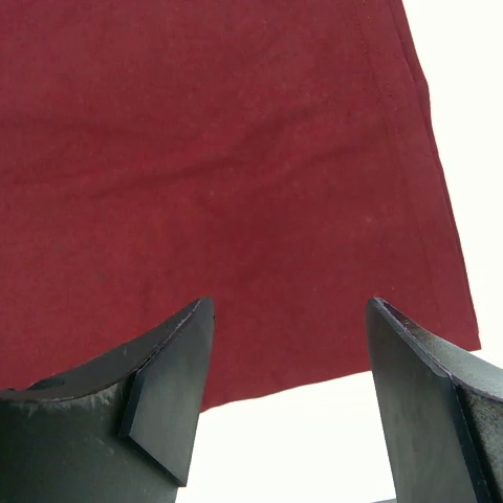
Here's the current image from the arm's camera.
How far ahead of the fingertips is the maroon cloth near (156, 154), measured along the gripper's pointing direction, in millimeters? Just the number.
129

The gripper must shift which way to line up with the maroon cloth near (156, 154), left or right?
left

